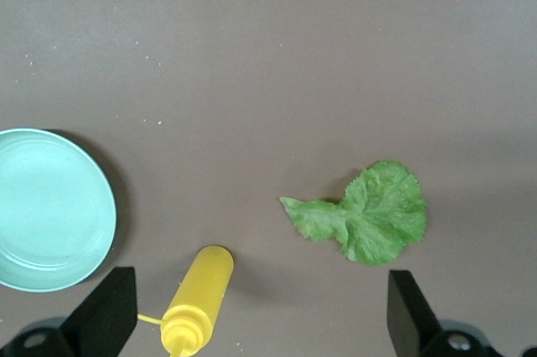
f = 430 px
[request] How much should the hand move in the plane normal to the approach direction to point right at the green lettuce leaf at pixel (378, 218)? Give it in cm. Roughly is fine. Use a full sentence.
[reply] To center the green lettuce leaf at pixel (378, 218) on the tool axis, the gripper moves 11 centimeters to the right and 9 centimeters down.
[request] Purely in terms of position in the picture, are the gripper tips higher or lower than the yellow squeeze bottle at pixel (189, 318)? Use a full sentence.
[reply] The gripper tips are higher in the picture.
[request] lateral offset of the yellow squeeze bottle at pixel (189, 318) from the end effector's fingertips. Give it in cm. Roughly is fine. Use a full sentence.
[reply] The side-to-side move that centers the gripper on the yellow squeeze bottle at pixel (189, 318) is 8 centimeters to the left.
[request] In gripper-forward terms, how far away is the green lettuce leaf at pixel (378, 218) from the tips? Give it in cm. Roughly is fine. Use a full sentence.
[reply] In the pointing direction, the distance still to close between the jaws and the green lettuce leaf at pixel (378, 218) is 33 centimeters.
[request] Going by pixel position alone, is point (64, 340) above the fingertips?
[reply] No.
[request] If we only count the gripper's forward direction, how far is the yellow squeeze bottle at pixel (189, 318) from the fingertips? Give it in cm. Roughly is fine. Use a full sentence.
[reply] In the gripper's forward direction, the gap from the tips to the yellow squeeze bottle at pixel (189, 318) measures 20 centimeters.
